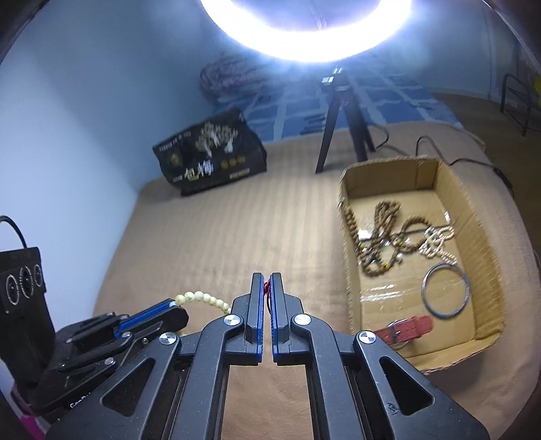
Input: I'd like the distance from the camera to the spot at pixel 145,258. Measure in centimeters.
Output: approximately 41.8 cm
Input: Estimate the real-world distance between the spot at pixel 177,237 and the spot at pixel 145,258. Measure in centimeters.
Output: approximately 10.5 cm
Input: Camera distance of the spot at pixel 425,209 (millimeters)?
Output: approximately 238 mm
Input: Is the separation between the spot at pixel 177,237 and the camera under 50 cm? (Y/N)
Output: Y
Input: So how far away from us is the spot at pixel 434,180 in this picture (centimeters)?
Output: approximately 23.9 cm
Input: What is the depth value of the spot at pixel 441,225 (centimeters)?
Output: approximately 21.3 cm
